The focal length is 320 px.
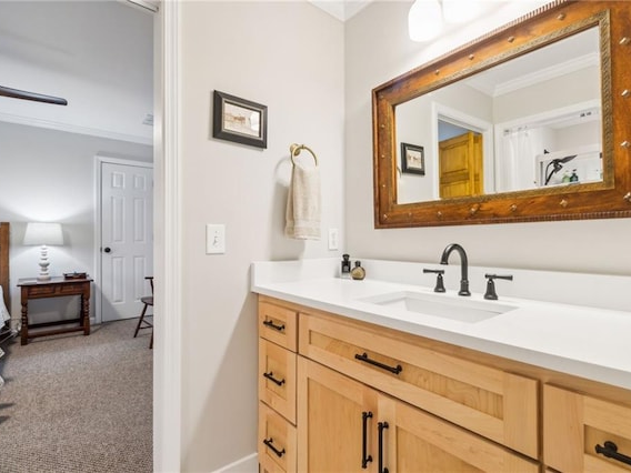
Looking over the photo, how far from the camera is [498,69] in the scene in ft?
4.10

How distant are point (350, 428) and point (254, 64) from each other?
1568 millimetres

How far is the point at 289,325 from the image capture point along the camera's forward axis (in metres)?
1.28

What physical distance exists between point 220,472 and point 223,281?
0.81 m

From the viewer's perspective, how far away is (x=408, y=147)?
159cm

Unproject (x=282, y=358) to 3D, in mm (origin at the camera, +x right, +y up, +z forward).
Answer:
(-132, -494, 1313)

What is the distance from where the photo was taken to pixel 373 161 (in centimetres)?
172

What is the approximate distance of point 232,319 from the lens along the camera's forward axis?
57.0 inches

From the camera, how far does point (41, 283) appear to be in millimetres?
3461

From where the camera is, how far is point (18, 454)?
1677 mm

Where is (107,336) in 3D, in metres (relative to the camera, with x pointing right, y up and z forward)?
(-2.31, -1.12, 3.64)

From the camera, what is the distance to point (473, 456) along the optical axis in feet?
2.37

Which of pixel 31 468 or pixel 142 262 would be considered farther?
pixel 142 262

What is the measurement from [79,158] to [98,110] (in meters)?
0.86

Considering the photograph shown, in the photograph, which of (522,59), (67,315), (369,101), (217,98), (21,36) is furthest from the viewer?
(67,315)

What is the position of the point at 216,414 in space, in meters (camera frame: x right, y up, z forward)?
(-0.43, -0.77, 1.39)

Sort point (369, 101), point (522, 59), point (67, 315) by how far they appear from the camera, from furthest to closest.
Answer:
1. point (67, 315)
2. point (369, 101)
3. point (522, 59)

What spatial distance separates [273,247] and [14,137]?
4072 millimetres

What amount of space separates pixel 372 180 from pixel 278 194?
0.52 meters

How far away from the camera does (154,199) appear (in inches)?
53.3

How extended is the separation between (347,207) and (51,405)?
2322mm

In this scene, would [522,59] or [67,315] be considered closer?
[522,59]

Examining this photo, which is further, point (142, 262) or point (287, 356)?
point (142, 262)
